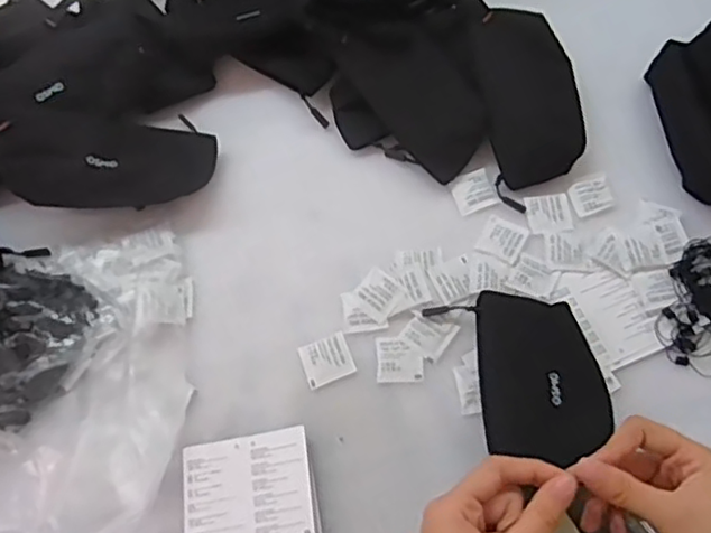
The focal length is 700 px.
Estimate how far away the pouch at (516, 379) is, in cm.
56.0
